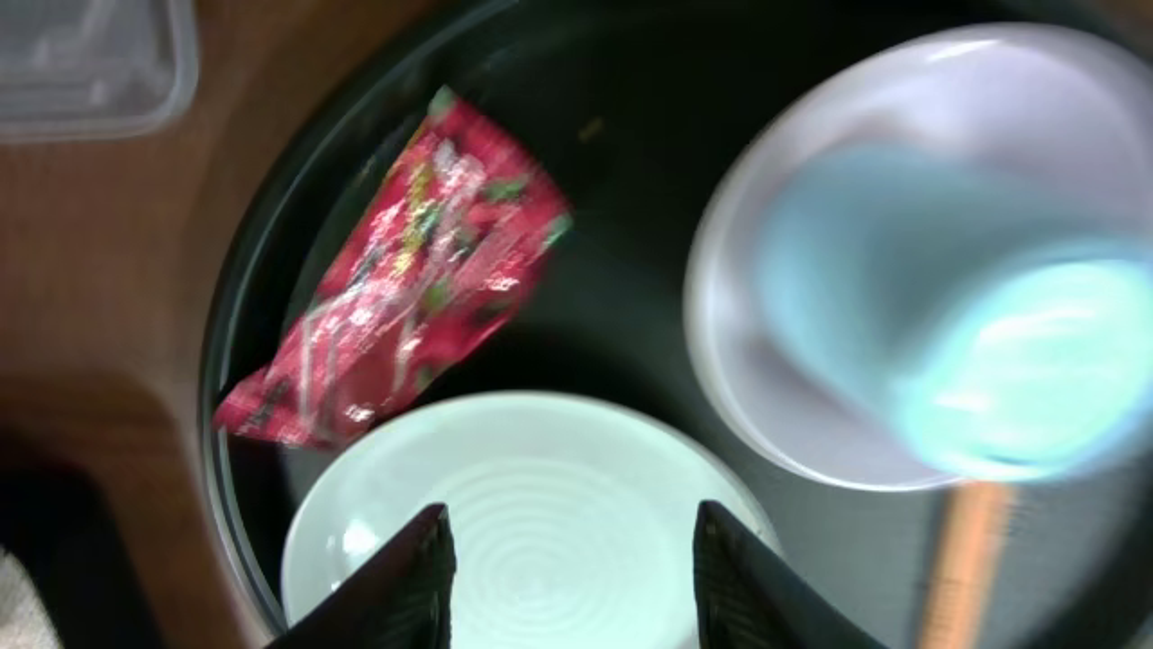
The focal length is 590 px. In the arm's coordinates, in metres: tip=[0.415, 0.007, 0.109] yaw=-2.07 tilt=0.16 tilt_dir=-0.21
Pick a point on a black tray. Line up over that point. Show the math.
Black tray: pixel (681, 71)
Spot straight below the gripper: (591, 322)
Gap right in the picture ≈ 0.027 m
Gap up in the picture ≈ 0.081 m
Picture right, in the arm's axes = (cos(yaw), sin(yaw)) = (cos(-2.07), sin(-2.07)) = (-0.479, -0.878)
Picture up, in the arm's axes = (-sin(yaw), cos(yaw)) = (0.878, -0.479)
Move = gap right · picture right + gap up · picture up = 0.027 · (-0.479, -0.878) + 0.081 · (0.878, -0.479) = (0.058, -0.063) m
Target = tip + move = (0.415, 0.007) + (0.058, -0.063) = (0.473, -0.056) m
Length of the move = √(0.058² + (-0.063)²) = 0.086 m
Lined up already (within 0.02 m)? 0.086 ≥ 0.02, so no
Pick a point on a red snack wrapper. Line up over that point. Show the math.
Red snack wrapper: pixel (429, 278)
Spot straight below the gripper: (591, 322)
Gap right in the picture ≈ -0.051 m
Gap up in the picture ≈ 0.019 m
Picture right, in the arm's axes = (cos(yaw), sin(yaw)) = (cos(-2.07), sin(-2.07)) = (-0.479, -0.878)
Picture up, in the arm's axes = (-sin(yaw), cos(yaw)) = (0.878, -0.479)
Move = gap right · picture right + gap up · picture up = -0.051 · (-0.479, -0.878) + 0.019 · (0.878, -0.479) = (0.041, 0.036) m
Target = tip + move = (0.415, 0.007) + (0.041, 0.036) = (0.456, 0.043) m
Length of the move = √(0.041² + 0.036²) = 0.055 m
Lined up already (within 0.02 m)? 0.055 ≥ 0.02, so no
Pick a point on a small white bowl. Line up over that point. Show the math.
Small white bowl: pixel (1015, 98)
Spot straight below the gripper: (591, 322)
Gap right in the picture ≈ 0.108 m
Gap up in the picture ≈ 0.071 m
Picture right, in the arm's axes = (cos(yaw), sin(yaw)) = (cos(-2.07), sin(-2.07)) = (-0.479, -0.878)
Picture up, in the arm's axes = (-sin(yaw), cos(yaw)) = (0.878, -0.479)
Move = gap right · picture right + gap up · picture up = 0.108 · (-0.479, -0.878) + 0.071 · (0.878, -0.479) = (0.011, -0.129) m
Target = tip + move = (0.415, 0.007) + (0.011, -0.129) = (0.426, -0.122) m
Length of the move = √(0.011² + (-0.129)²) = 0.129 m
Lined up already (within 0.02 m)? 0.129 ≥ 0.02, so no
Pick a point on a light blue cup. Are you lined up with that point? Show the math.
Light blue cup: pixel (959, 291)
Spot straight below the gripper: (591, 322)
Gap right in the picture ≈ 0.070 m
Gap up in the picture ≈ 0.035 m
Picture right, in the arm's axes = (cos(yaw), sin(yaw)) = (cos(-2.07), sin(-2.07)) = (-0.479, -0.878)
Picture up, in the arm's axes = (-sin(yaw), cos(yaw)) = (0.878, -0.479)
Move = gap right · picture right + gap up · picture up = 0.070 · (-0.479, -0.878) + 0.035 · (0.878, -0.479) = (-0.003, -0.078) m
Target = tip + move = (0.415, 0.007) + (-0.003, -0.078) = (0.412, -0.071) m
Length of the move = √((-0.003)² + (-0.078)²) = 0.078 m
Lined up (within 0.02 m)? 0.078 ≥ 0.02, so no
